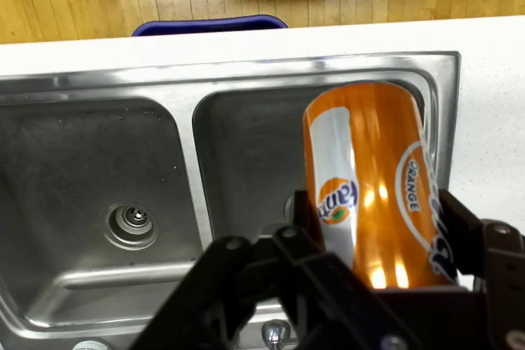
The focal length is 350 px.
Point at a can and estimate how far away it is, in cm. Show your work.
Position in the image: (365, 145)
Endpoints: (311, 203), (435, 177)
Span in the image = √((435 - 311)² + (203 - 177)²) = 127 px
True span ≈ 5.2 cm
Depth = focal length · true span / span in the image = 350 · 5.2 / 127 = 14.3 cm
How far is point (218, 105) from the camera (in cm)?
63.2
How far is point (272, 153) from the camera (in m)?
0.692
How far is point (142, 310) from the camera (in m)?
0.700
